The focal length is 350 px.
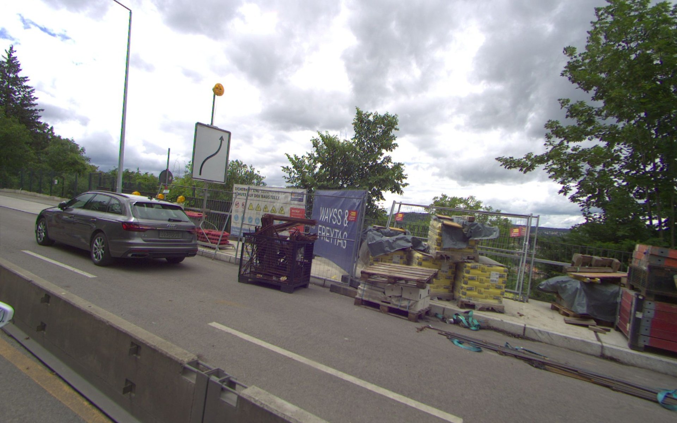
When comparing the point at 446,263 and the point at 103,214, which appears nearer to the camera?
the point at 446,263

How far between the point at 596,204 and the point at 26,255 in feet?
45.1

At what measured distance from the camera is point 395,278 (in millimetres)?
5939

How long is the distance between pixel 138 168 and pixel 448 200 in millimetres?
26708

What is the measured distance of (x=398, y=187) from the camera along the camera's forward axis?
495 inches

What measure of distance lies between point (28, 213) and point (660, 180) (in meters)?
23.2

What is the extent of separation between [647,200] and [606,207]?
74.2 inches

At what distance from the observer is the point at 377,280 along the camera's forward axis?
6168 mm

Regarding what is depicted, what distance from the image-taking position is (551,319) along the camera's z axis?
6.31m

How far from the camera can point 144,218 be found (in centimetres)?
687

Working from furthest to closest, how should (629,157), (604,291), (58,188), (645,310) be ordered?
(58,188) → (629,157) → (604,291) → (645,310)

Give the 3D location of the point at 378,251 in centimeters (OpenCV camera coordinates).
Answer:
(77, 60, 708)

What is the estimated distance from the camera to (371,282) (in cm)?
631

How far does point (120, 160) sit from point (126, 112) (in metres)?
2.39

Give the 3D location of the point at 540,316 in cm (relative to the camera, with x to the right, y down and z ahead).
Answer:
(373, 171, 650)

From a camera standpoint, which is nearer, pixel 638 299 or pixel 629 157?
pixel 638 299

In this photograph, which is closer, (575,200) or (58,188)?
(575,200)

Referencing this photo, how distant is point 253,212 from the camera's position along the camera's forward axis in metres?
11.9

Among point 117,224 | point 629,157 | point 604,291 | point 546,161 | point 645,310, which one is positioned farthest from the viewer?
point 546,161

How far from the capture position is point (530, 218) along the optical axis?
26.6 ft

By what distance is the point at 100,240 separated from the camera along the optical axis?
6.90 m

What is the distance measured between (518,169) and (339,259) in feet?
18.7

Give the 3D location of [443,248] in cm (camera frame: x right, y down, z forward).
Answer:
(195, 49, 654)
